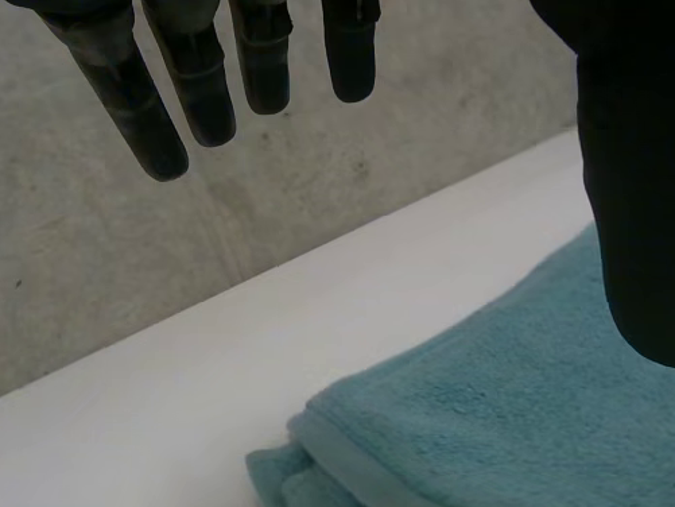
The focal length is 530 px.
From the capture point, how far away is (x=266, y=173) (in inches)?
25.98

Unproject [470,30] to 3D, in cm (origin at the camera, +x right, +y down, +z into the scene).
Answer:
(19.6, -32.7, 78.4)

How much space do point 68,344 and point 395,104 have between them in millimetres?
503

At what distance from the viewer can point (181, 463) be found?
0.361 meters

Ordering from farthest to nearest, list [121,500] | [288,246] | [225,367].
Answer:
[288,246], [225,367], [121,500]

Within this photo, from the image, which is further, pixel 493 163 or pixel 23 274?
pixel 493 163

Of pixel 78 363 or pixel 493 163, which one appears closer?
pixel 78 363

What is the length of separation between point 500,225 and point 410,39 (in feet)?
1.010

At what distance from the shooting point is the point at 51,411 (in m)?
0.482

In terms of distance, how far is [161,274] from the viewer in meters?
0.614

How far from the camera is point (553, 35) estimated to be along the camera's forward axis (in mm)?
865

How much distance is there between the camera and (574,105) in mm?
911

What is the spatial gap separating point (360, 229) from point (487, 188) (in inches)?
7.52

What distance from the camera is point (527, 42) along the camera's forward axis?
33.04 inches

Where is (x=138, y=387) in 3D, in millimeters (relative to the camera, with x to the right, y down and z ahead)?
(-180, 122, 480)

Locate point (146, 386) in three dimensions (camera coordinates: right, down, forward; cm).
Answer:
(-17.2, 12.0, 47.9)

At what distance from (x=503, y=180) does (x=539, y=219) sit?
18.2 cm

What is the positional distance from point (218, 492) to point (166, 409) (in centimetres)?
12.6

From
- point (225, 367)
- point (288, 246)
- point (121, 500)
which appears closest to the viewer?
point (121, 500)

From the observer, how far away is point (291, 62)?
65.9cm

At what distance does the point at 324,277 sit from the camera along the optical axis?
60.1 centimetres

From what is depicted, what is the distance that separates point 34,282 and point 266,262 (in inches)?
9.88

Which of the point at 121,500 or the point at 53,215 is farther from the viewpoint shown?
the point at 53,215
